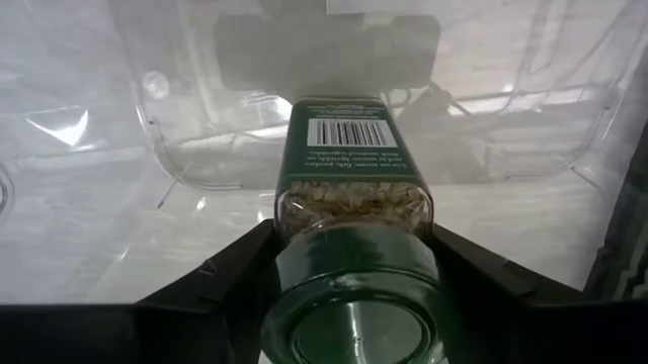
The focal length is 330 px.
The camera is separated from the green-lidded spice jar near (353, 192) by 92 mm.
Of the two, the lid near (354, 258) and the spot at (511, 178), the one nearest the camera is the lid near (354, 258).
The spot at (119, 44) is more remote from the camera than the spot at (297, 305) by 74 mm.
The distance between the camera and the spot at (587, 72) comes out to 156 mm.
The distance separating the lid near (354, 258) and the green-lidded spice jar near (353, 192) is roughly 23 mm.
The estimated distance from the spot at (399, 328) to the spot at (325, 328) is 17 mm.
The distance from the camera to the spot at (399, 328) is 76 mm.
